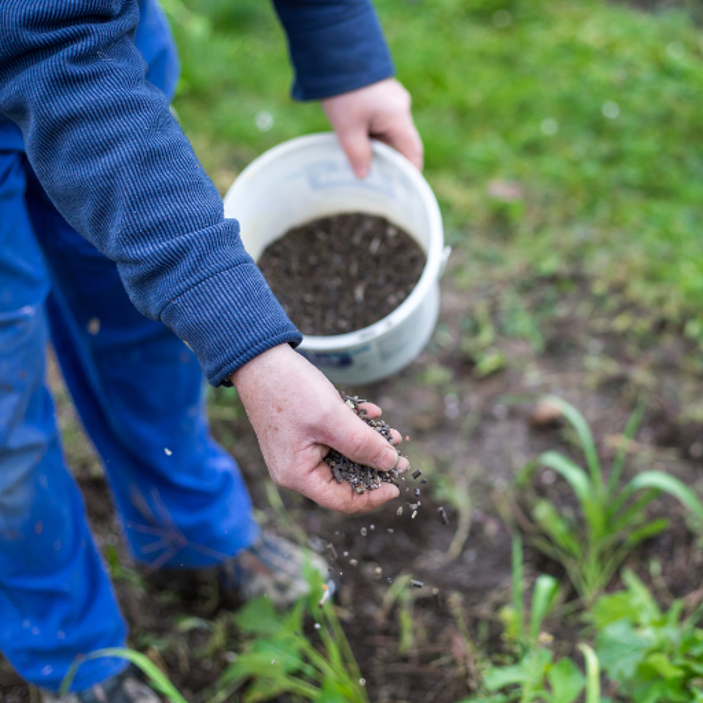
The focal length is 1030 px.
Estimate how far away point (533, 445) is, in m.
1.30
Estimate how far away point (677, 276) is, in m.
1.44
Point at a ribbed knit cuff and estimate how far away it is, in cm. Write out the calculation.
Location: (229, 320)
Endpoints: (169, 327), (284, 313)
Apparent size = √((284 - 169)² + (327 - 313)²) = 116 px
Physical size ≈ 8.6 cm
Depth = focal length × physical size / apparent size = 1030 × 8.6 / 116 = 76.4 cm
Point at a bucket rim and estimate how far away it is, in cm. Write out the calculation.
Location: (433, 245)
Endpoints: (317, 135), (402, 321)
Apparent size = √((402 - 317)² + (321 - 135)²) = 205 px
Physical size ≈ 19.5 cm
Depth = focal length × physical size / apparent size = 1030 × 19.5 / 205 = 98.0 cm
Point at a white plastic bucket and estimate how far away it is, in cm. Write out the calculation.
Location: (332, 192)
Endpoints: (291, 140), (412, 357)
Apparent size = √((412 - 291)² + (357 - 140)²) = 248 px
Physical size ≈ 25.7 cm
Depth = focal length × physical size / apparent size = 1030 × 25.7 / 248 = 106.7 cm
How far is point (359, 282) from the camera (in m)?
1.09
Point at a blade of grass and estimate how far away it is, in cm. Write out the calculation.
Location: (518, 588)
Endpoints: (515, 537), (523, 646)
Apparent size = √((523 - 515)² + (646 - 537)²) = 109 px
Physical size ≈ 10.9 cm
Depth = focal length × physical size / apparent size = 1030 × 10.9 / 109 = 103.0 cm
